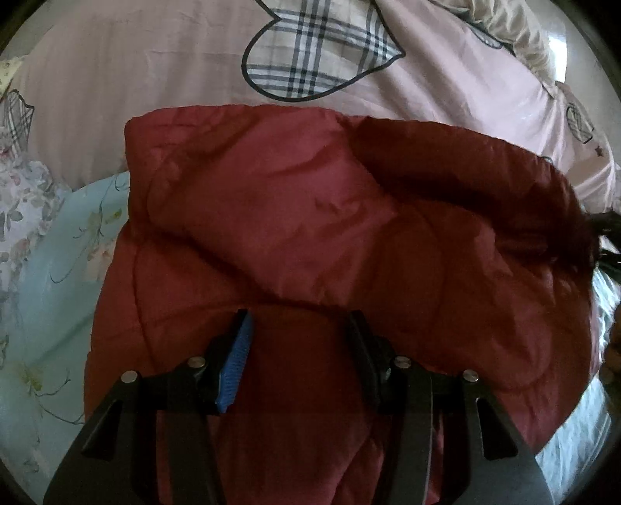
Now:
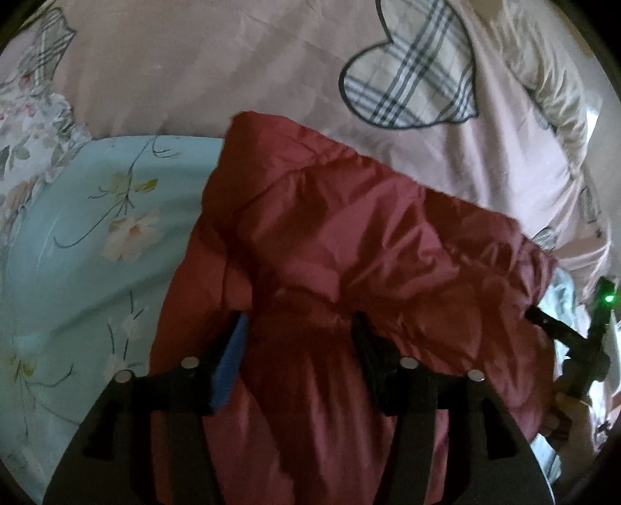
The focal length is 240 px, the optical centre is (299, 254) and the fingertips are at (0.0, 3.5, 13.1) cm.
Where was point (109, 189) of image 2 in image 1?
[86, 227]
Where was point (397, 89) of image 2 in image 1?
[302, 58]
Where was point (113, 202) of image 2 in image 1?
[90, 237]
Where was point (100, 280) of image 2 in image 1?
[83, 300]
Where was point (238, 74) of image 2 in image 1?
[160, 102]
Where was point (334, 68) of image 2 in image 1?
[235, 65]
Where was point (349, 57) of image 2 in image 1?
[243, 50]
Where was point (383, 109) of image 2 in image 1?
[296, 83]
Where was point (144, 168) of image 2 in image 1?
[110, 203]
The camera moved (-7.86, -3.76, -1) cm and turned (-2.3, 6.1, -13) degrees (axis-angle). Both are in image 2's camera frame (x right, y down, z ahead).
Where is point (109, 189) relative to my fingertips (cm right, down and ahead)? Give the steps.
In image 1: (86, 227)
Lens distortion: too large to triangulate
Depth by eye ≈ 20.7 cm
Right of the camera ≈ -22.2 cm
Down from the camera ≈ -7.6 cm
Offset = (right, down, depth) - fingertips = (-22.2, -7.6, 20.7) - (0.0, 3.5, 13.1) = (-22.2, -11.1, 7.6) cm
Between the fingers? no
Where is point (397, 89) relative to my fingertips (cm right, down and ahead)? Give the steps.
In image 1: (302, 58)
Lens distortion: too large to triangulate
Depth by eye ≈ 20.5 cm
Right of the camera ≈ 11.0 cm
Down from the camera ≈ -18.5 cm
Offset = (right, down, depth) - fingertips = (11.0, -18.5, 20.5) - (0.0, 3.5, 13.1) = (11.0, -22.0, 7.4) cm
Between the fingers? no
